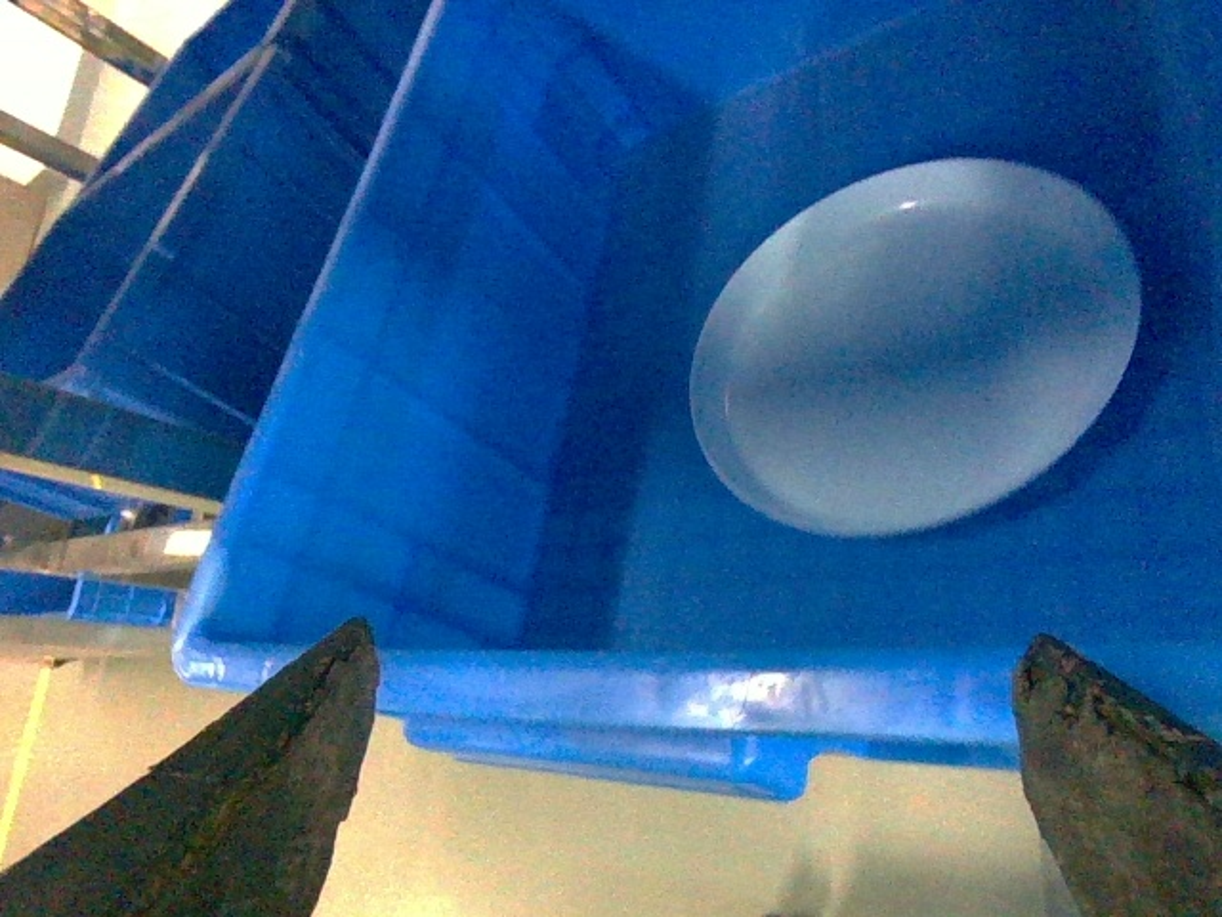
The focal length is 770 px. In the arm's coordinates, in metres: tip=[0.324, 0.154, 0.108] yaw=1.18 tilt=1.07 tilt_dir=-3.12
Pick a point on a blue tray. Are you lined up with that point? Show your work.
Blue tray: at (764, 593)
Where the gripper would land, going straight down: (843, 692)
Error right in the image ≈ -0.096 m
Error up in the image ≈ 0.067 m
Image right, in the arm's axes = (cos(yaw), sin(yaw)) = (cos(1.18), sin(1.18)) = (0.381, 0.925)
Image up, in the arm's axes = (-sin(yaw), cos(yaw)) = (-0.925, 0.381)
Move = error right × image right + error up × image up = -0.096 × (0.381, 0.925) + 0.067 × (-0.925, 0.381) = (-0.099, -0.063) m
New position = tip + move = (0.324, 0.154) + (-0.099, -0.063) = (0.225, 0.091) m
Distance to move = √((-0.099)² + (-0.063)²) = 0.117 m
Lined up (within 0.02 m)? 0.117 ≥ 0.02, so no
